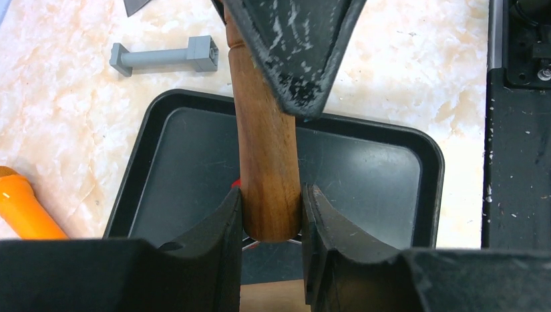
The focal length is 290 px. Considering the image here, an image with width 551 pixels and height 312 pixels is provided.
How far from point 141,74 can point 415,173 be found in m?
0.373

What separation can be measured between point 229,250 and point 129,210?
1.055 feet

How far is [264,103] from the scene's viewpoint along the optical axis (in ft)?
0.380

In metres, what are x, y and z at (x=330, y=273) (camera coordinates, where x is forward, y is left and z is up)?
(0.068, -0.013, -0.028)

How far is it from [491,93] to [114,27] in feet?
1.664

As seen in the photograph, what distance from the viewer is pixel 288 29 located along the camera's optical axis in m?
0.075

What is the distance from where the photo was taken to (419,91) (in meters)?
0.334

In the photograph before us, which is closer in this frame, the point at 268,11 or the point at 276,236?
the point at 268,11

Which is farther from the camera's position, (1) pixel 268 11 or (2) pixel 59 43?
(2) pixel 59 43

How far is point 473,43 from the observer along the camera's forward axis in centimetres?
33.8

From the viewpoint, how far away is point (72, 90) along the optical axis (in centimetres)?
40.8

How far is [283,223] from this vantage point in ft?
0.410

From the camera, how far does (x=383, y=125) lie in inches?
12.12

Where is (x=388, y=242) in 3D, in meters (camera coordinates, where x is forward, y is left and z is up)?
(0.302, -0.119, -0.091)

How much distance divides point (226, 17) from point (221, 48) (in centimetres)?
29.0

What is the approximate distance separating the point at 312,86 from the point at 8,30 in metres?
0.596

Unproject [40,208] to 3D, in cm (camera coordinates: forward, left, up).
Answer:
(34.7, 28.4, -6.4)

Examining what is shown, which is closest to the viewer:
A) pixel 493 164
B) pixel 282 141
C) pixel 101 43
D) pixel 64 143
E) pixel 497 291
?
pixel 497 291

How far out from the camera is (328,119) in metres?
0.322

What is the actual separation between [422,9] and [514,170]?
22.0cm

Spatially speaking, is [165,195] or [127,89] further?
[127,89]

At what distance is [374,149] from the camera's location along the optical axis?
0.326 m

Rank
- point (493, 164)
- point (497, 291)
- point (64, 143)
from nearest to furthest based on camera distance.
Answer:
point (497, 291), point (493, 164), point (64, 143)
